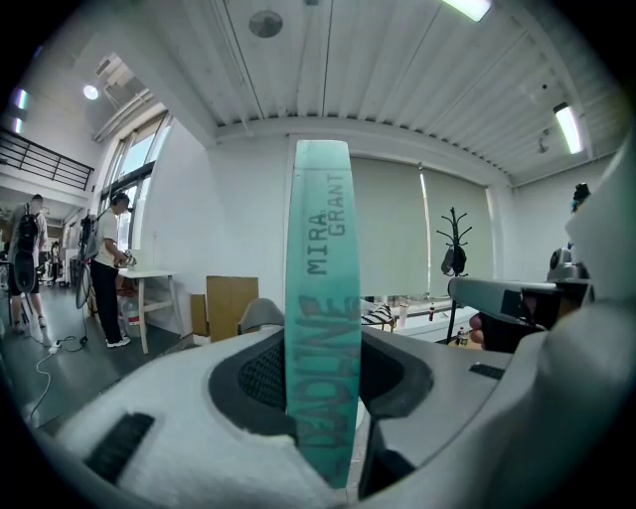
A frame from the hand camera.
> In this photo, does the spot at pixel (339,122) lie less than 7.9 ft from the point the shot was taken from?
Yes.
> How far is the spot at pixel (296,169) from where the picture was taken?
Its depth is about 0.3 ft.
> Given the spot at pixel (346,226) and the spot at pixel (200,224), return the one closer to the camera.
It's the spot at pixel (346,226).
> Between the spot at pixel (346,226) and the spot at pixel (250,161), what's the distance?
I'd say 6.7 ft.
> The spot at pixel (339,122) from the spot at pixel (200,224), distance?
I'd say 7.0 ft.
